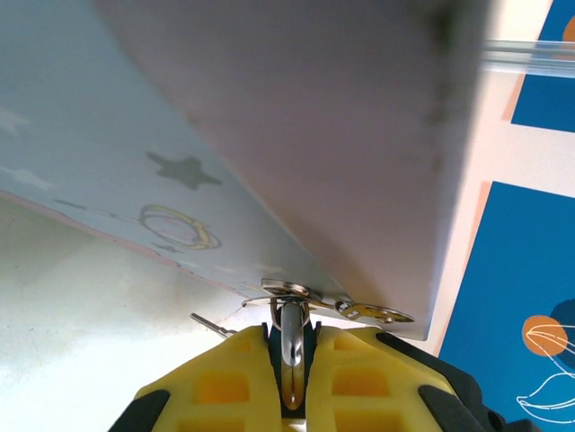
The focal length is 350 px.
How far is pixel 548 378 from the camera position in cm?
53.8

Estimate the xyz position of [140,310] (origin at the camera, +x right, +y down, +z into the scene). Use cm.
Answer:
(-5.7, 3.7, 13.6)

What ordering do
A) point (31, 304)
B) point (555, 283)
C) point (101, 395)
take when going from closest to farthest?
1. point (31, 304)
2. point (101, 395)
3. point (555, 283)

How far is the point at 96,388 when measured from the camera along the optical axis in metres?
0.13

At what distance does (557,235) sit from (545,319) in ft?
0.45

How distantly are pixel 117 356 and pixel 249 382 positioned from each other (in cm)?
9.1

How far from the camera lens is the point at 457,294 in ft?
1.99

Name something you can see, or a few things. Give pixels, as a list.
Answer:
- pale blue tin box (91, 135)

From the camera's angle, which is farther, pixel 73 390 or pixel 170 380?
pixel 73 390

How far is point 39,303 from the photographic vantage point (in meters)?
0.10

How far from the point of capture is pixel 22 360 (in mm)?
101

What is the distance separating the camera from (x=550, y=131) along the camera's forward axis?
0.61 metres

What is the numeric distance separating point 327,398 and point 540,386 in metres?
0.66

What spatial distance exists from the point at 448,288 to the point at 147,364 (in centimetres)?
58.0

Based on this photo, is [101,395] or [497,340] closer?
[101,395]

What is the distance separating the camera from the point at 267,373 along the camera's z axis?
0.221 ft

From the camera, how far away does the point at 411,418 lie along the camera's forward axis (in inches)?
2.13

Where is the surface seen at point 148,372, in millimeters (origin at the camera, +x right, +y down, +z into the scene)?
(-60, 68, 150)
